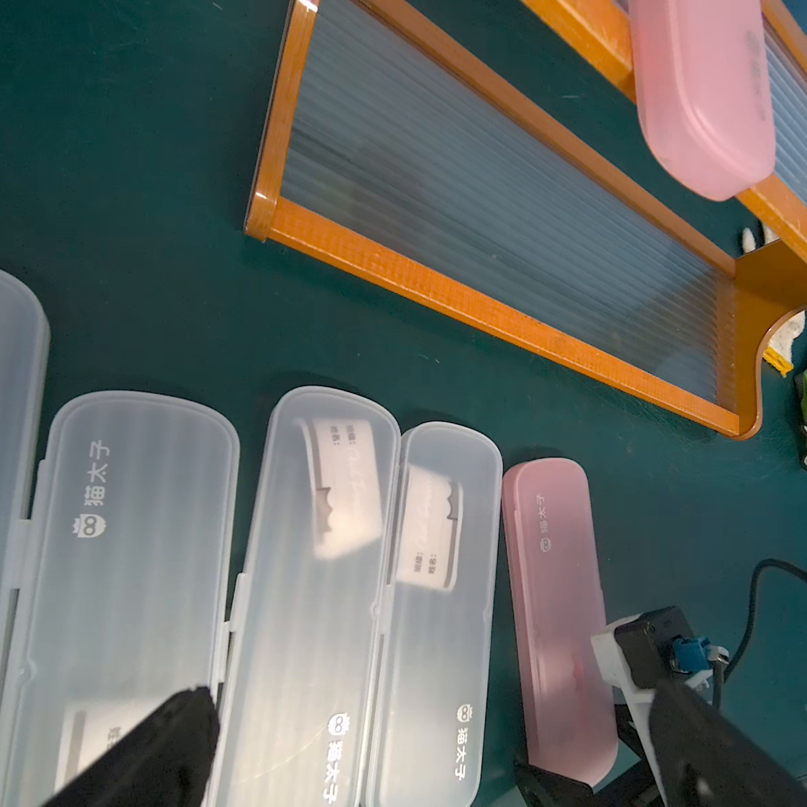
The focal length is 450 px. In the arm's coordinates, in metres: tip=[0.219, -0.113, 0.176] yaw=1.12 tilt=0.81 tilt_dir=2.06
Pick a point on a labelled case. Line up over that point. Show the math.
Labelled case: at (432, 687)
Where the gripper would land: (277, 579)
Offset right in the image ~ 0.088 m
Offset up in the image ~ -0.063 m
Image right, in the arm's axes = (cos(yaw), sin(yaw)) = (cos(1.12), sin(1.12)) = (0.436, 0.900)
Image up, in the arm's axes = (-sin(yaw), cos(yaw)) = (-0.900, 0.436)
Move = offset right * image right + offset up * image up = 0.088 * (0.436, 0.900) + (-0.063) * (-0.900, 0.436) = (0.095, 0.052) m
Goal = tip + move = (0.219, -0.113) + (0.095, 0.052) = (0.314, -0.061) m
Distance to move = sqrt(0.095**2 + 0.052**2) = 0.108 m
Lined up before the move (within 0.02 m)? 0.108 >= 0.02, so no
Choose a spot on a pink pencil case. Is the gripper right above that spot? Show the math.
Pink pencil case: at (557, 595)
Where the gripper would land: (277, 579)
Offset right in the image ~ 0.191 m
Offset up in the image ~ -0.027 m
Image right, in the arm's axes = (cos(yaw), sin(yaw)) = (cos(1.12), sin(1.12)) = (0.436, 0.900)
Image up, in the arm's axes = (-sin(yaw), cos(yaw)) = (-0.900, 0.436)
Move = offset right * image right + offset up * image up = 0.191 * (0.436, 0.900) + (-0.027) * (-0.900, 0.436) = (0.108, 0.160) m
Goal = tip + move = (0.219, -0.113) + (0.108, 0.160) = (0.327, 0.047) m
Distance to move = sqrt(0.108**2 + 0.160**2) = 0.193 m
Lined up (within 0.02 m)? 0.193 >= 0.02, so no
